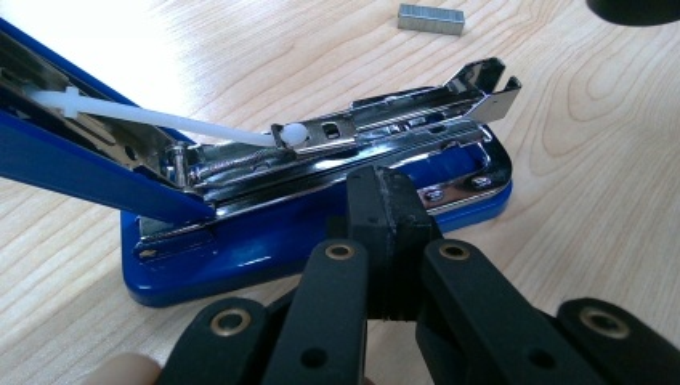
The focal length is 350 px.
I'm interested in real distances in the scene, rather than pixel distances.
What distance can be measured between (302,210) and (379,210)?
0.039 meters

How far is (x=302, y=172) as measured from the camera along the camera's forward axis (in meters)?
0.105

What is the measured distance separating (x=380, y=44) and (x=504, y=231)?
0.117m

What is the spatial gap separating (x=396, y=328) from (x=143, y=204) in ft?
0.257

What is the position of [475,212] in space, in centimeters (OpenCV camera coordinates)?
(4.7, 0.7, 12.1)

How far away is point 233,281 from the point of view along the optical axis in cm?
10.5

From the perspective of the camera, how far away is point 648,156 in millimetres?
150

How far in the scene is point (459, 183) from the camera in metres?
0.118

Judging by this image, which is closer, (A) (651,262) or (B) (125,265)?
(B) (125,265)

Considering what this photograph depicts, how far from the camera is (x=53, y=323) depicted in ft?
0.331

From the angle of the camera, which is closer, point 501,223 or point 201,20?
point 501,223

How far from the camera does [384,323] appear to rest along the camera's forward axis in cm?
10.5

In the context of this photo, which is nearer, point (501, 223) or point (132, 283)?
point (132, 283)

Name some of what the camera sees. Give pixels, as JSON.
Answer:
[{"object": "white plastic pusher rod", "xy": [161, 121]}, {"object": "blue stapler", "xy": [321, 233]}]

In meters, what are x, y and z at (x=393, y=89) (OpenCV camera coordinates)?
(0.026, -0.050, 0.166)

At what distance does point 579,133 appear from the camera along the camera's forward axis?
0.511ft

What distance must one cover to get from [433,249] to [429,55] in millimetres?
143

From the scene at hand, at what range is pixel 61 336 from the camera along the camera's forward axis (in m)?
0.099
